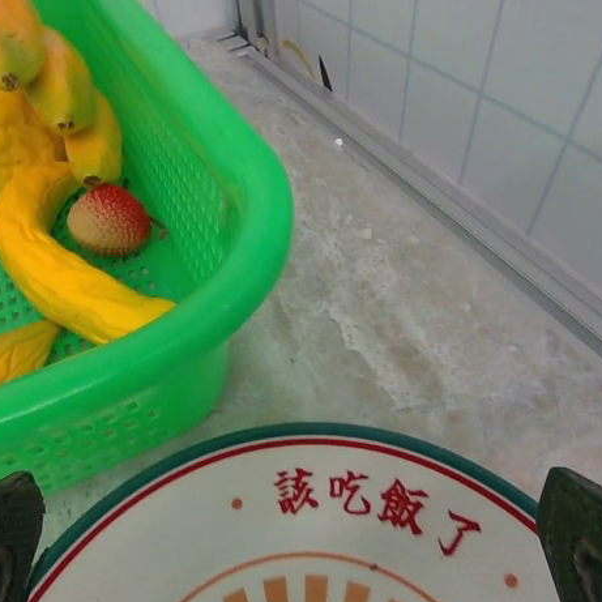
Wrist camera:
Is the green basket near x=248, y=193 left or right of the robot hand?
Going by the photo, left.
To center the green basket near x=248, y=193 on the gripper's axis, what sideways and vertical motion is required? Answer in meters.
It's 0.012 m left and 0.038 m up in the gripper's frame.
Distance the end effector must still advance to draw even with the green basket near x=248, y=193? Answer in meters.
Close to 0.080 m.
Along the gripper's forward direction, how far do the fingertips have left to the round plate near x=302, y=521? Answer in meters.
About 0.054 m, forward only.
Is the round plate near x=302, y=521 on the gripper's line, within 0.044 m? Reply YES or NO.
NO
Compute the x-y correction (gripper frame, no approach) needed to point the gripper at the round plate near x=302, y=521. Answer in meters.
The sideways and vertical offset from the gripper's axis to the round plate near x=302, y=521 is 0.005 m right and 0.067 m down.
